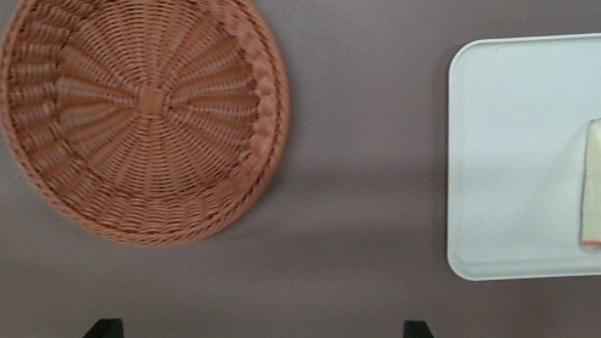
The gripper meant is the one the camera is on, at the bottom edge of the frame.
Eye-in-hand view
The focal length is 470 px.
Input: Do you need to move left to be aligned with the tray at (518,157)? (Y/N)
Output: N
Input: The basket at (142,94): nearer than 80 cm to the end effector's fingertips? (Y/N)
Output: Y
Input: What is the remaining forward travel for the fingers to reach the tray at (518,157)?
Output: 35.6 cm
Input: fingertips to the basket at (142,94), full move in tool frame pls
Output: 15.6 cm to the left / 8.0 cm up / 35.6 cm forward
